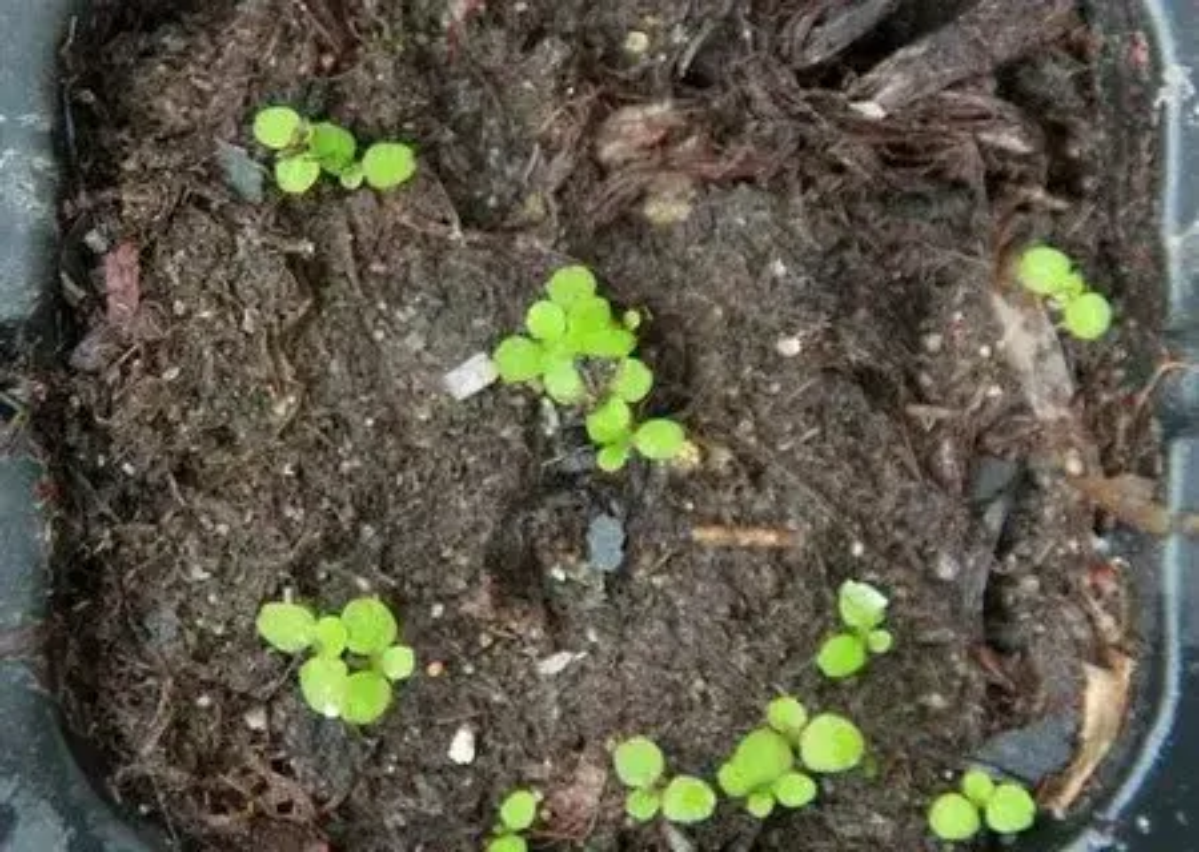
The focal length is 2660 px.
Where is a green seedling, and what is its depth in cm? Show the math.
Position in the image: (326, 153)
Opposite edges: (254, 134), (411, 174)
Apparent size = √((411 − 254)² + (174 − 134)²) = 162 px
Actual size ≈ 1.1 cm
Depth = focal length × actual size ÷ apparent size = 2660 × 1.1 ÷ 162 = 18.1 cm
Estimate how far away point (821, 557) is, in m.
0.177
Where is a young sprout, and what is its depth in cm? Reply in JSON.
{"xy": [331, 650], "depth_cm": 17.3}
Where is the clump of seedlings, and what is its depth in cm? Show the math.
Position in the image: (590, 368)
Opposite edges: (542, 299), (656, 459)
Apparent size = √((656 − 542)² + (459 − 299)²) = 196 px
Actual size ≈ 1.3 cm
Depth = focal length × actual size ÷ apparent size = 2660 × 1.3 ÷ 196 = 17.6 cm
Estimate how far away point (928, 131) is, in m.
0.179
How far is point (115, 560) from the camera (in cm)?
17.6
